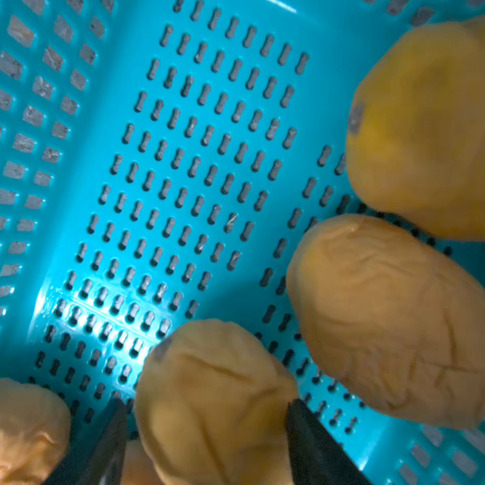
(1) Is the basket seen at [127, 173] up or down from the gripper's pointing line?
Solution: up
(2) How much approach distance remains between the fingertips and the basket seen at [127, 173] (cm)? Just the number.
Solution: 7.7
